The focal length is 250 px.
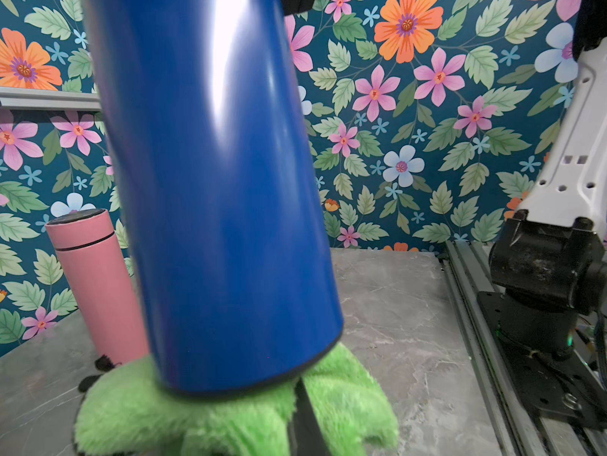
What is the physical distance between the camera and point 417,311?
44.2 cm

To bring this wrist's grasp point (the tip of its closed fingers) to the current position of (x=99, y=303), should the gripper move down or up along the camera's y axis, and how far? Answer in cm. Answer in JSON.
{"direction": "down", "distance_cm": 3.7}

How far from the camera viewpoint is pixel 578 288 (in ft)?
0.893

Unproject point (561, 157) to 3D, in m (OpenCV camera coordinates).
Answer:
(0.248, -0.064, 0.278)

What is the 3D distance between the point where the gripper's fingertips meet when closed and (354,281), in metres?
0.465

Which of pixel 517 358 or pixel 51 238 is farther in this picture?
pixel 517 358

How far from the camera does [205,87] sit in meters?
0.060

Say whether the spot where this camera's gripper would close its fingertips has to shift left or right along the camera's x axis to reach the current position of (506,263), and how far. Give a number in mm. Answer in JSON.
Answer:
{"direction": "right", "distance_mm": 231}

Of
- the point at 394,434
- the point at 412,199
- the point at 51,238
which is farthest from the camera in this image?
the point at 412,199

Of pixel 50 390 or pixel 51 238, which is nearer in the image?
pixel 51 238

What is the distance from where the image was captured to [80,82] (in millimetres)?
496

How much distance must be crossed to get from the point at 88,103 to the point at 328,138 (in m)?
0.530

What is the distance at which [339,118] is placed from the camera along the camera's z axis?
1.992ft

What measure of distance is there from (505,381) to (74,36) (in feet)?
2.938

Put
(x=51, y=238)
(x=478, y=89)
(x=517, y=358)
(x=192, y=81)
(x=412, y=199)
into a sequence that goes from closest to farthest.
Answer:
(x=192, y=81), (x=51, y=238), (x=517, y=358), (x=478, y=89), (x=412, y=199)

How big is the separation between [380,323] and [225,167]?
1.363 ft

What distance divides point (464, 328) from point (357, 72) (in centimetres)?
49.6

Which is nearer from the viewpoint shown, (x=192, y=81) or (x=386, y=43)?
(x=192, y=81)

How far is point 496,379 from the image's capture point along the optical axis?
0.325 meters

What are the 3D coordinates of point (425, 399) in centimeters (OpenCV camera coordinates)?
(13.6, 18.1, 30.3)

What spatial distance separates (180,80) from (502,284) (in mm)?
378

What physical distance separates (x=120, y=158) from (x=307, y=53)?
629 mm

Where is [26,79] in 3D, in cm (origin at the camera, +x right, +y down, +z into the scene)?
(-50.7, -25.6, 41.3)

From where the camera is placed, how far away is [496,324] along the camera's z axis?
0.376 m

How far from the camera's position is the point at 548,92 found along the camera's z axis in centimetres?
50.8

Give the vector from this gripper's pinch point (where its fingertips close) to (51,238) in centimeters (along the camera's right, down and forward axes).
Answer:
(-27.3, -4.0, 16.3)

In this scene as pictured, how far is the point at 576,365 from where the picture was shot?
314 mm
